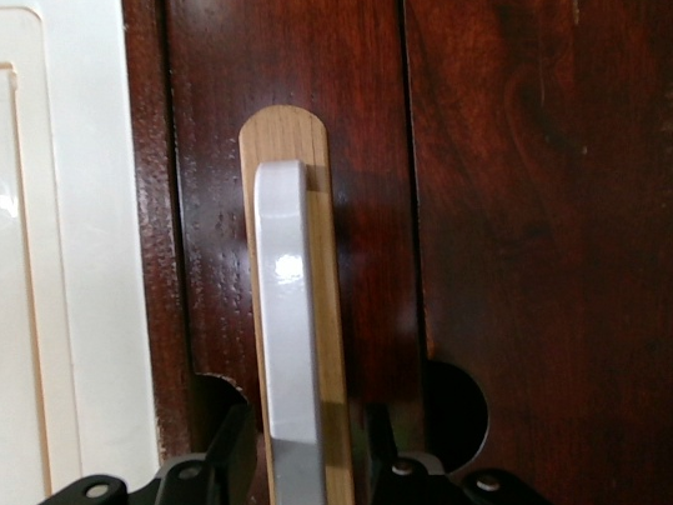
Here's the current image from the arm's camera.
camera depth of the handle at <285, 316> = 13.2 cm
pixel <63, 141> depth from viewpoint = 16.4 cm
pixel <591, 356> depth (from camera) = 16.4 cm
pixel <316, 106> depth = 16.0 cm
